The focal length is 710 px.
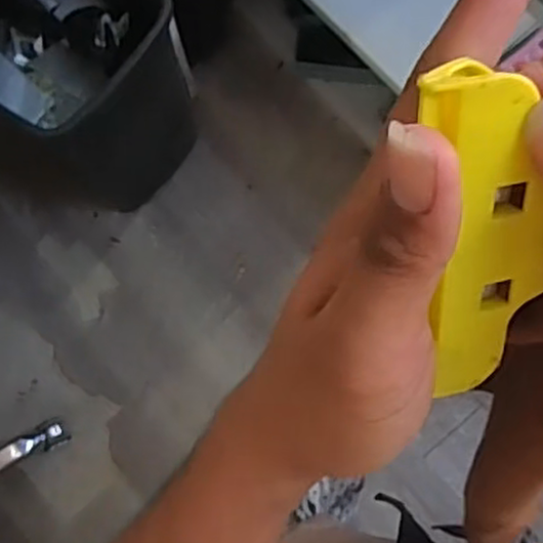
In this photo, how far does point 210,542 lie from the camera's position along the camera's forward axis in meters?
0.254

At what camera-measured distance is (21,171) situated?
139.2 cm

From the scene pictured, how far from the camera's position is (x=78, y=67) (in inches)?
45.83

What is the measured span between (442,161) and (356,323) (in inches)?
1.89

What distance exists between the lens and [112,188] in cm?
140.6

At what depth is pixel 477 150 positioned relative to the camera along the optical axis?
17.9cm

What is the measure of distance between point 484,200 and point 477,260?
0.76 inches

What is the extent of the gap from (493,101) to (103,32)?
1058mm

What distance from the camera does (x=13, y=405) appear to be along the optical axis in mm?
1388

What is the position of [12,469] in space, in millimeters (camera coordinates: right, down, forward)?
(-492, 378, 1294)

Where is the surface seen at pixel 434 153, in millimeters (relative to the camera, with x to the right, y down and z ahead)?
(35, -25, 157)

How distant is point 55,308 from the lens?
141.4 centimetres

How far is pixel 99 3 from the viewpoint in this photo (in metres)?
1.183

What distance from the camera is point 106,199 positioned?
1.417 meters

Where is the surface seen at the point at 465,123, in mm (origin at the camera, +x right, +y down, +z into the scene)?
(46, -35, 175)
